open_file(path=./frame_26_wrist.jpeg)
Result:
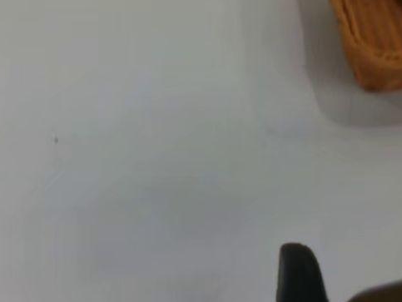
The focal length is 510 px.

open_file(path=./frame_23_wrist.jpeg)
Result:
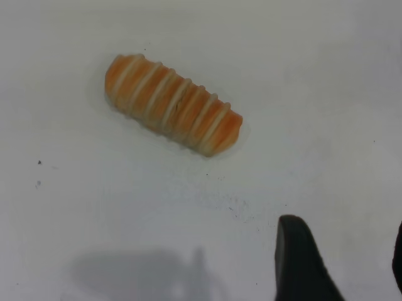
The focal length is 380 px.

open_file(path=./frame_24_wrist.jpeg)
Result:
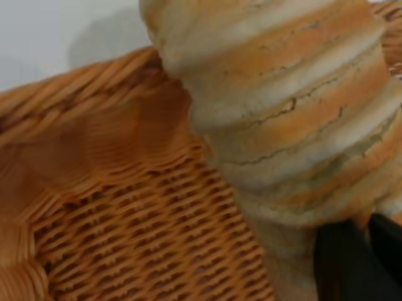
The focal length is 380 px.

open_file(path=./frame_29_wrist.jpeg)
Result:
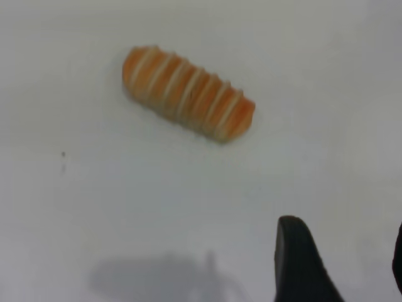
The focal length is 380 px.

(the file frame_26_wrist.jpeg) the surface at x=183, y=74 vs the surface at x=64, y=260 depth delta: 9.0 cm.
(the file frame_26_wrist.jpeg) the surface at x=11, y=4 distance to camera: 56.5 cm.
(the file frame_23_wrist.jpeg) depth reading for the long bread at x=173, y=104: 34.1 cm.
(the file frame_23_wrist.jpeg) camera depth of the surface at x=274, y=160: 38.1 cm.
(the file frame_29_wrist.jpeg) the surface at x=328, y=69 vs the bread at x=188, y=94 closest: The bread at x=188, y=94.
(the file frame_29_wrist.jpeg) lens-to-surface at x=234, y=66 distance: 41.9 cm.
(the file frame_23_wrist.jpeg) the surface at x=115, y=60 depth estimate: 34.7 cm.
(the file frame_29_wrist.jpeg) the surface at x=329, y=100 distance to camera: 41.6 cm.
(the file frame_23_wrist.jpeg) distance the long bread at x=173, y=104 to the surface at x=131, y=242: 12.6 cm.
